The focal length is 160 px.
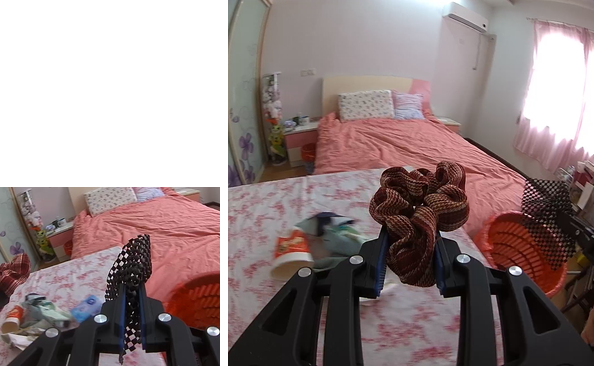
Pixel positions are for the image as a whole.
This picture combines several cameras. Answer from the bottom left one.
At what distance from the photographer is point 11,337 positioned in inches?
10.16

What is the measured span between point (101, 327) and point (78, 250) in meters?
1.295

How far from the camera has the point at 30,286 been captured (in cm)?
52.7

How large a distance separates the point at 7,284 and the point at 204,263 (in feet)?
2.622

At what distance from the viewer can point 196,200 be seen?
1.961 meters

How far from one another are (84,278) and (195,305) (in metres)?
0.331

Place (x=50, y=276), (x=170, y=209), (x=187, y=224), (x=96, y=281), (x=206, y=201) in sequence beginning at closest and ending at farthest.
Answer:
(x=96, y=281) → (x=50, y=276) → (x=187, y=224) → (x=170, y=209) → (x=206, y=201)

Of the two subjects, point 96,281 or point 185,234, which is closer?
point 96,281

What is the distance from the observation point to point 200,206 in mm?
1335

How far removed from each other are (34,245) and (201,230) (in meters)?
2.392

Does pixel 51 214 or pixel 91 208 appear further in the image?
pixel 51 214

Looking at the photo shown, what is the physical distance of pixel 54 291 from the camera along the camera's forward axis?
1.513ft

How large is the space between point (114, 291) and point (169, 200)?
1992 mm

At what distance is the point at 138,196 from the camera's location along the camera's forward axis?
1938 mm

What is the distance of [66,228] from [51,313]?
1.852m

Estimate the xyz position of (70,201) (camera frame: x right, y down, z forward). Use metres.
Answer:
(-0.627, -1.094, 2.131)

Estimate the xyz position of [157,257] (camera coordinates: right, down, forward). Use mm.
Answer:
(269, -104, 871)

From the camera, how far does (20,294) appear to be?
1.647ft

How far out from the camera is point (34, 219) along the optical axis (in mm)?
2016

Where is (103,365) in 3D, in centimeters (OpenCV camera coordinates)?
(-1.6, 15.9, 24.8)

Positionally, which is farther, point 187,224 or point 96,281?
point 187,224

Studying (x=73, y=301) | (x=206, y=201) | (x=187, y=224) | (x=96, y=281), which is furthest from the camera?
(x=206, y=201)

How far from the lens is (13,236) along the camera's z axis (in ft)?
5.975
